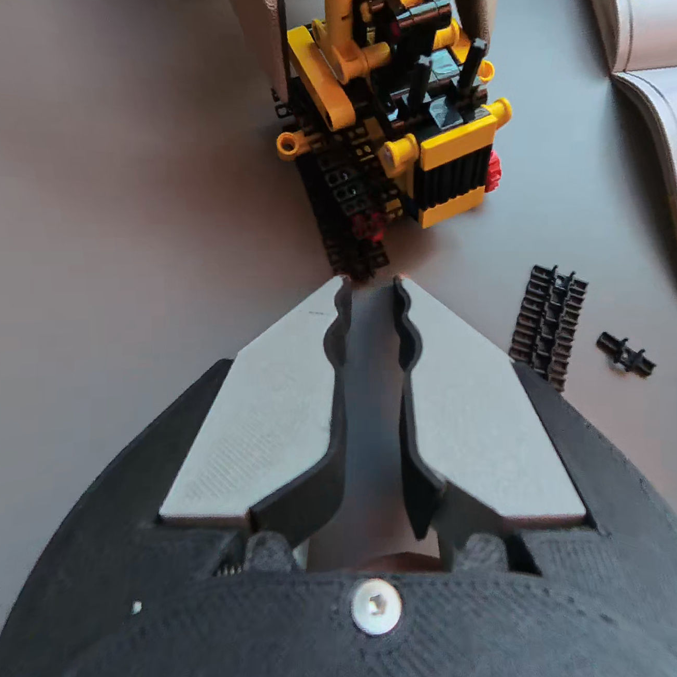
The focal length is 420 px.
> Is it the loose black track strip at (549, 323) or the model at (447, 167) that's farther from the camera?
loose black track strip
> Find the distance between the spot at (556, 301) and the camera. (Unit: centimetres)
14.7
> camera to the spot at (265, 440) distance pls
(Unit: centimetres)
7.8
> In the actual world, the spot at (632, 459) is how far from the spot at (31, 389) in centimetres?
20.9
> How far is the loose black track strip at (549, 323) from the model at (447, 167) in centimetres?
6.8
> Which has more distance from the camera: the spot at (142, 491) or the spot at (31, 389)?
spot at (31, 389)
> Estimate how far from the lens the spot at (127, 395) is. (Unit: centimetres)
15.3
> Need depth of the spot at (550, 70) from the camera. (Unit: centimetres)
16.8
